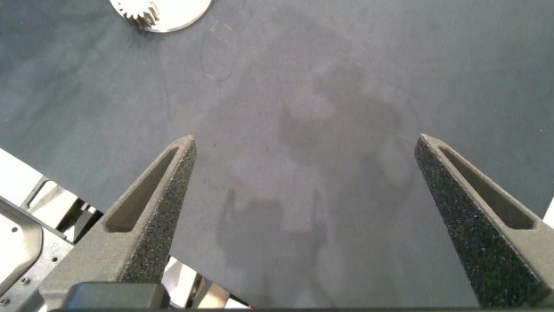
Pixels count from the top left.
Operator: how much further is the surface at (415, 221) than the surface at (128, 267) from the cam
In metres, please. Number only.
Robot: 0.291
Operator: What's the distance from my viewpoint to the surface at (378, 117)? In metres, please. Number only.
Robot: 0.373
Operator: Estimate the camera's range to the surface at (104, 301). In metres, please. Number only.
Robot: 0.060
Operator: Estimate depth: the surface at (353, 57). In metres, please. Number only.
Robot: 0.381
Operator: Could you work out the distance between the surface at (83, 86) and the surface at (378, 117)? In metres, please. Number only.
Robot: 0.375
